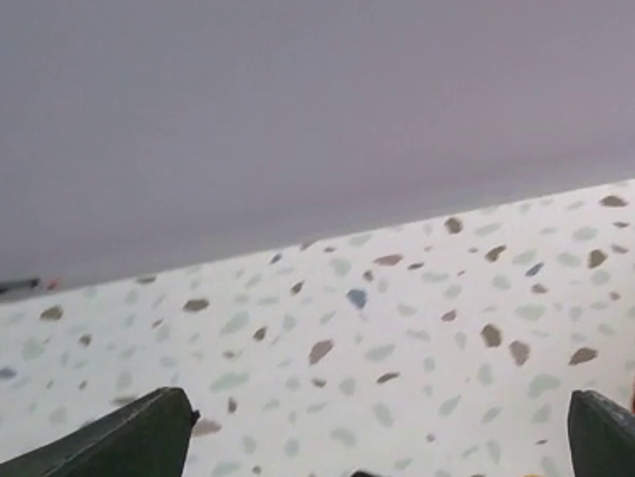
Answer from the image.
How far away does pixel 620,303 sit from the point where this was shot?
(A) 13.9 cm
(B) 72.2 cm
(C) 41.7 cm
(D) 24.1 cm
(C)

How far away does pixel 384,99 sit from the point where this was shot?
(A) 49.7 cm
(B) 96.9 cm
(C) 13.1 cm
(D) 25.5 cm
(A)

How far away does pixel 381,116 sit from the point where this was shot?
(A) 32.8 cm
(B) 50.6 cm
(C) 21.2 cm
(B)

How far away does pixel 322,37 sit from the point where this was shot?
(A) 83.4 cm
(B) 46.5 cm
(B)

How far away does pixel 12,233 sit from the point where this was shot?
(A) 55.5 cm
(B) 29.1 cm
(A)

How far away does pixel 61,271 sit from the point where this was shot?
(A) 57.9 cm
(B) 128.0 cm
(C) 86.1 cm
(A)

